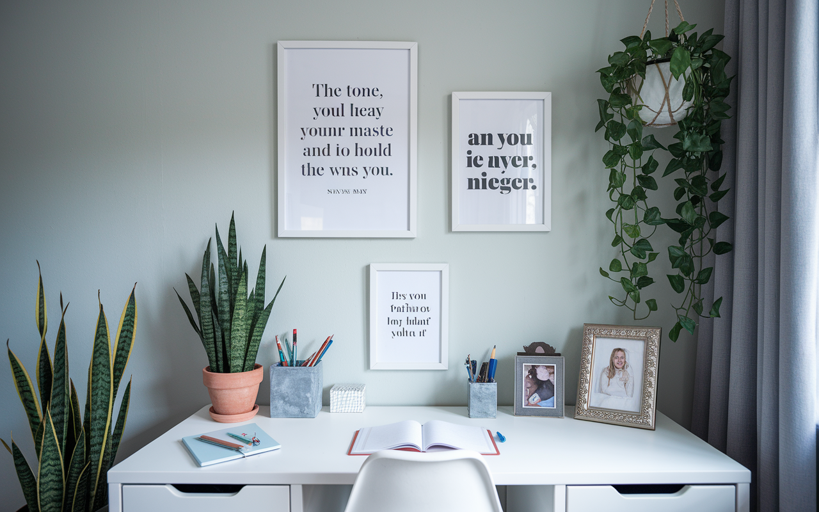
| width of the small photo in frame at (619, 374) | 183 mm |
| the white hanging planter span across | 149 mm |
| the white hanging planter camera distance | 1163 mm |
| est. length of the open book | 293 mm |
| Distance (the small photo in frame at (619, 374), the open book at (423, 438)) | 504 mm |
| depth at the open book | 1084 mm |
